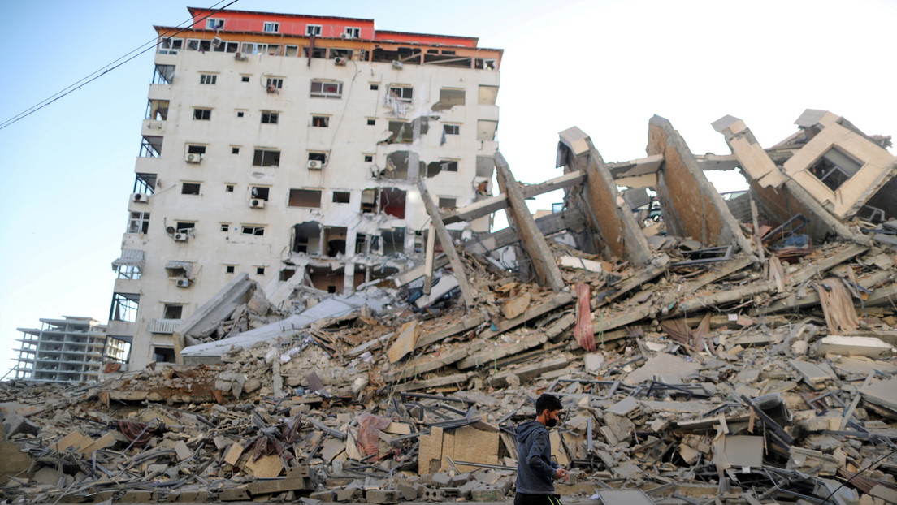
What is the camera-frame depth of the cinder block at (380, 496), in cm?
557.0
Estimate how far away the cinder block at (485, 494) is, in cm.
554.7
